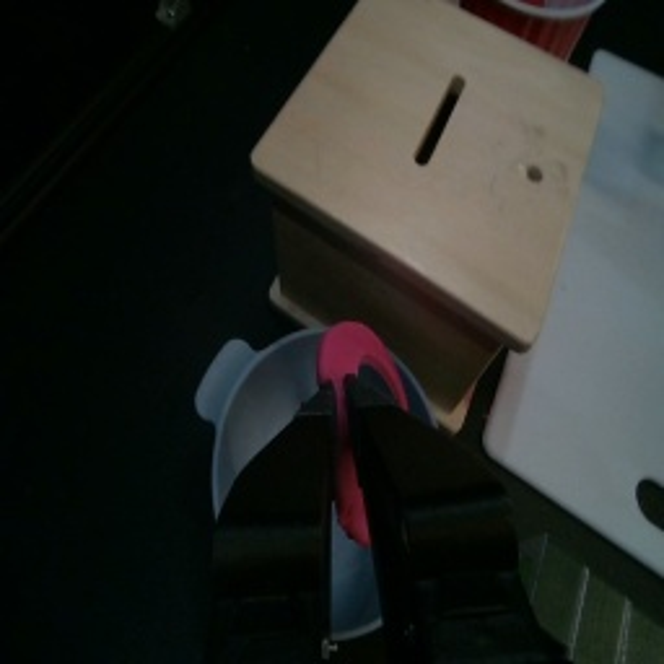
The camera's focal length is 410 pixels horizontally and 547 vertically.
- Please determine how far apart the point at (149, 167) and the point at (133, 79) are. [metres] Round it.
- The direct distance between the point at (149, 167) and the point at (133, 79) works out to 0.11 metres.
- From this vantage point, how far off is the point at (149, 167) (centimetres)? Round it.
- The distance from the camera to the point at (149, 167) is 42 centimetres.
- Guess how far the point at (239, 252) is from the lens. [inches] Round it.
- In this image, the depth of the point at (239, 252) is roughly 15 inches.
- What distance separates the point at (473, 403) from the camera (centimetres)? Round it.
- The point at (473, 403) is at a depth of 33 centimetres.
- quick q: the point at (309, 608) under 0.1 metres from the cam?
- yes
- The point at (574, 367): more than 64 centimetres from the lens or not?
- no
